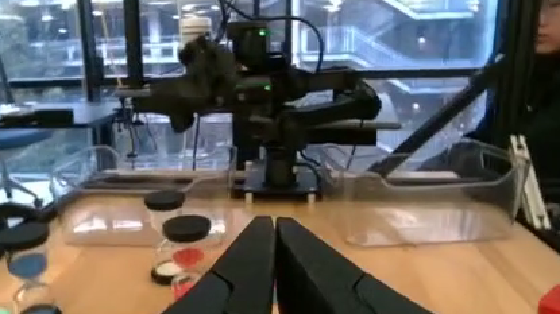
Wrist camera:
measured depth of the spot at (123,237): 22.8 in
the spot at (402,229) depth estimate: 23.7 in
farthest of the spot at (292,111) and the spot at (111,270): the spot at (292,111)
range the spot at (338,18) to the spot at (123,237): 110.1 in
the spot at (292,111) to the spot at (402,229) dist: 10.3 in
